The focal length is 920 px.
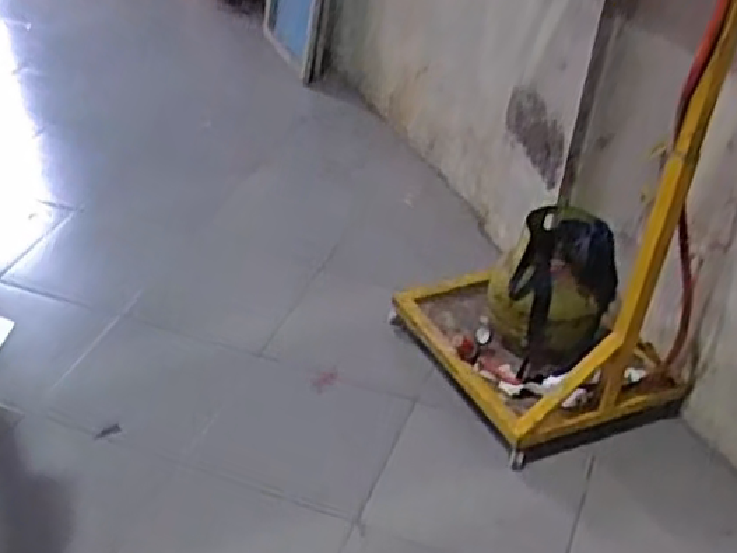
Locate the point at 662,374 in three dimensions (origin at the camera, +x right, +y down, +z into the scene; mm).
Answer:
(613, 214, 2033)

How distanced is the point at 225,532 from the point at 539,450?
0.692 meters

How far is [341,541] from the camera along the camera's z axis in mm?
1690

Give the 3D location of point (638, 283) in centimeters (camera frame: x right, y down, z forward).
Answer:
(49.2, 2.0, 179.3)

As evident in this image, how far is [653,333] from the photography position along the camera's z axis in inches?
77.23

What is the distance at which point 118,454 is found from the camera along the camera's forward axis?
194.2cm

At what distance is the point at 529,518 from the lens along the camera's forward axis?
1.809 m

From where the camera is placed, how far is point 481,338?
6.751ft

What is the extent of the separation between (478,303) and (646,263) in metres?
0.503

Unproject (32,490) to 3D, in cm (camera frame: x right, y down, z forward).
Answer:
(-66.6, 42.4, 173.2)

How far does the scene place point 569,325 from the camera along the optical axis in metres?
2.119

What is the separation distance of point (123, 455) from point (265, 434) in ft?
1.048

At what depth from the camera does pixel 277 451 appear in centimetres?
203.8

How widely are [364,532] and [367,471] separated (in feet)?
1.367

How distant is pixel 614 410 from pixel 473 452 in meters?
0.304

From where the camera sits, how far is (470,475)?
1.878 metres

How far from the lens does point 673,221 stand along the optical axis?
5.733 feet

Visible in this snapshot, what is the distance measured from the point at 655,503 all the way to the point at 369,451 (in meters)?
0.599
